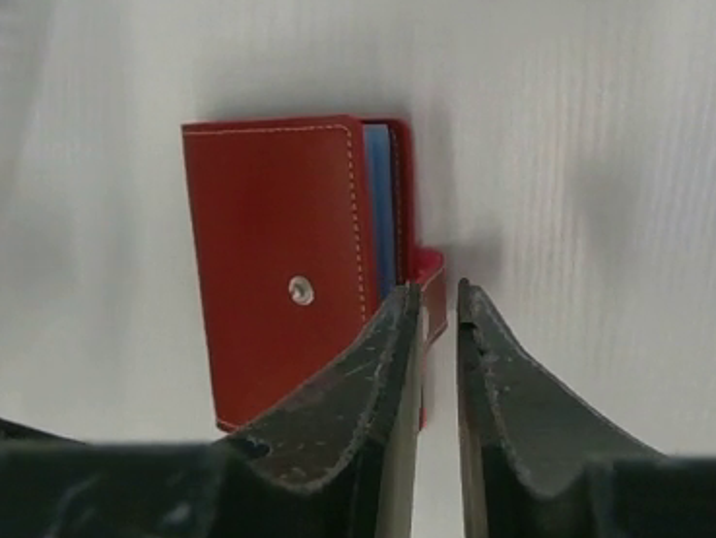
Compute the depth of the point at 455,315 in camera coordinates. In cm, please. 23.8 centimeters
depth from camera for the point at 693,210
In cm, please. 19.7 centimeters
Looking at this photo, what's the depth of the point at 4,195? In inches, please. 12.5 inches
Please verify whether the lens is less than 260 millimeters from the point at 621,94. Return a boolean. true
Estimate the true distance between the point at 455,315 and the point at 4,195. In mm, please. 191 millimeters
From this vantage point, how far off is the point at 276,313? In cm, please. 24.5 centimeters
